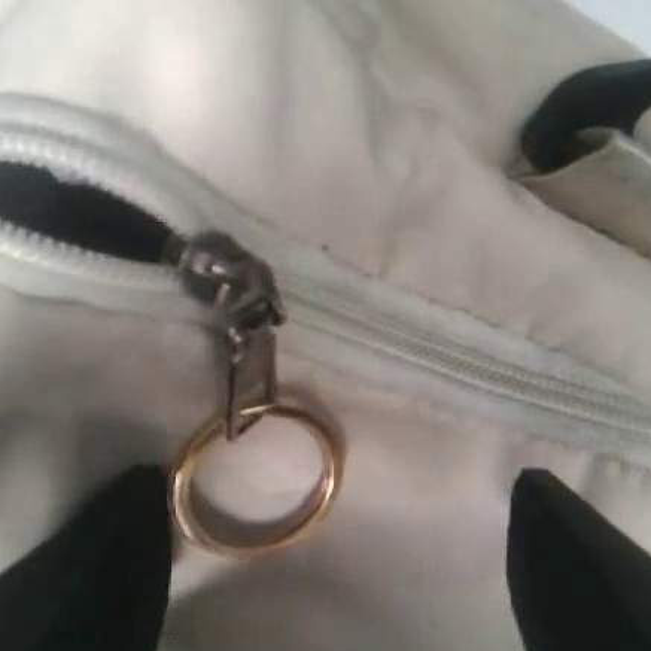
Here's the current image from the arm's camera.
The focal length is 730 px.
fingertip-to-bag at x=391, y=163 displacement - right 0.9cm / up 5.3cm / forward 2.7cm
